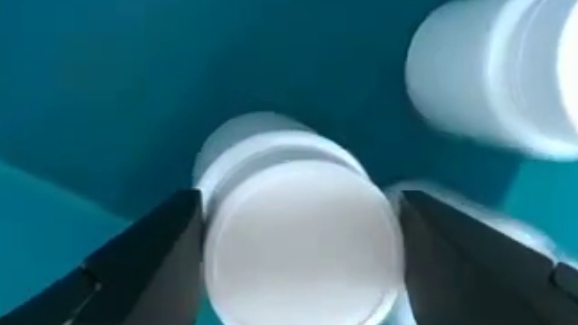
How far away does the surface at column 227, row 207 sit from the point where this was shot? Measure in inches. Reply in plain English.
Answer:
The surface at column 227, row 207 sits 4 inches from the camera.
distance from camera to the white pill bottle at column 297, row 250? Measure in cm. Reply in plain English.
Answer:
The white pill bottle at column 297, row 250 is at a depth of 10 centimeters.
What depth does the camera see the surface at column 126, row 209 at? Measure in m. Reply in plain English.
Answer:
From where the picture was taken, the surface at column 126, row 209 is about 0.17 meters away.
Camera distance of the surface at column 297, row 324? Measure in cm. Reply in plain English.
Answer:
Seen from the camera, the surface at column 297, row 324 lies at a depth of 11 centimeters.
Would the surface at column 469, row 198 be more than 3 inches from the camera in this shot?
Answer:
Yes
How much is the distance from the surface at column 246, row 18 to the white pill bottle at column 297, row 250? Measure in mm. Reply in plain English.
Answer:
The white pill bottle at column 297, row 250 lies at a distance from the surface at column 246, row 18 of about 83 millimeters.
